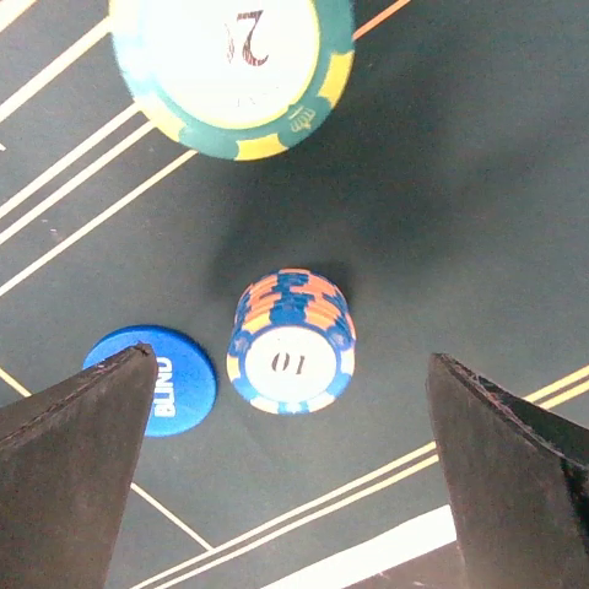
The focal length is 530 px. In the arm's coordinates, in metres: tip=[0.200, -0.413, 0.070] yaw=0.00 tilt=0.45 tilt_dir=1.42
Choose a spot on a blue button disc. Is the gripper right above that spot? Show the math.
Blue button disc: pixel (188, 385)
Where the gripper would land: (286, 337)
Offset right in the image ≈ -0.036 m
Offset up in the image ≈ -0.034 m
Image right, in the arm's axes = (cos(yaw), sin(yaw)) = (cos(0.00), sin(0.00)) = (1.000, 0.000)
Image up, in the arm's axes = (-sin(yaw), cos(yaw)) = (0.000, 1.000)
Move = offset right × image right + offset up × image up = -0.036 × (1.000, 0.000) + (-0.034) × (0.000, 1.000) = (-0.036, -0.034) m
New position = tip + move = (0.200, -0.413) + (-0.036, -0.034) = (0.164, -0.447) m
Length of the move = √((-0.036)² + (-0.034)²) = 0.050 m
Lined up (within 0.02 m)? 0.050 ≥ 0.02, so no
